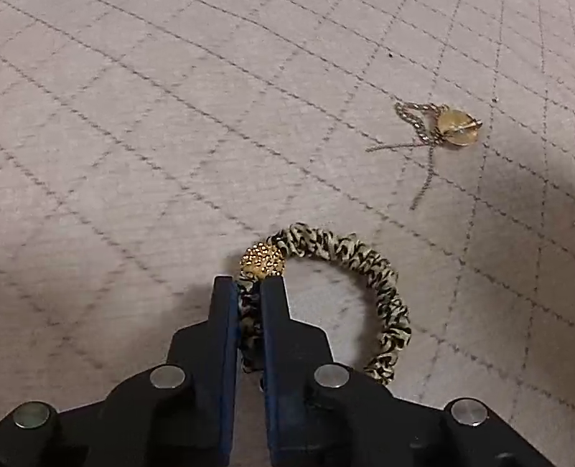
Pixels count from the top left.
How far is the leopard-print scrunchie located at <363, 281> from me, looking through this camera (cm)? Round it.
That's 15 centimetres.
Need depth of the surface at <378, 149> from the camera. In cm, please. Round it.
The camera is 18 centimetres from the surface at <378, 149>.
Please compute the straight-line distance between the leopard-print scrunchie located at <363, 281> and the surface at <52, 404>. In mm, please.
roughly 107 millimetres
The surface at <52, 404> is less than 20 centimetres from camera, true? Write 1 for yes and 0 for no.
1
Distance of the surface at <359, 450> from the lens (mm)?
It's roughly 65 millimetres from the lens.
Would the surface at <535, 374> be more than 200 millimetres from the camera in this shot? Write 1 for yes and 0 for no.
0
